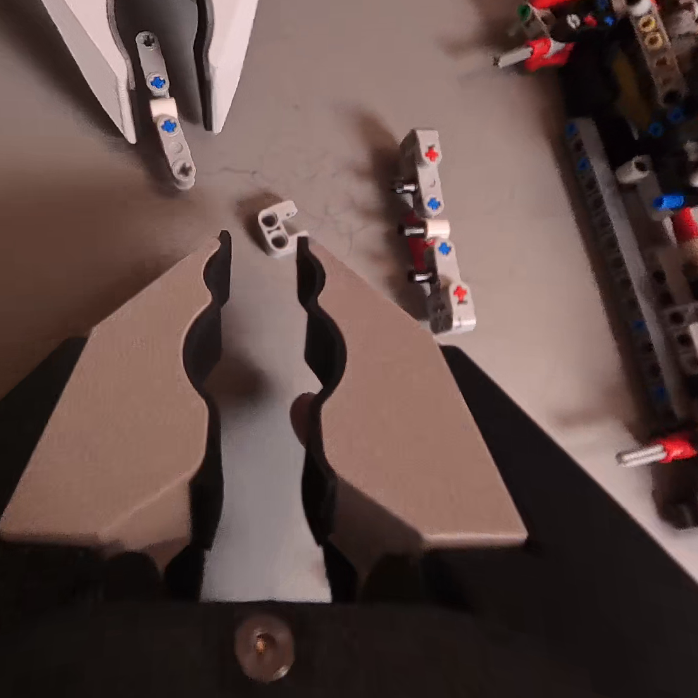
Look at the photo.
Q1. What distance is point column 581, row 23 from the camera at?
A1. That's 19.5 cm.

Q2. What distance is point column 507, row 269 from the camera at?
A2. That's 20.1 cm.

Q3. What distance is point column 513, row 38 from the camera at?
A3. That's 21.8 cm.

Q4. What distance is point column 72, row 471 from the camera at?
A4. That's 6.8 cm.

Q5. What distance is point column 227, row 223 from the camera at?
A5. That's 16.8 cm.

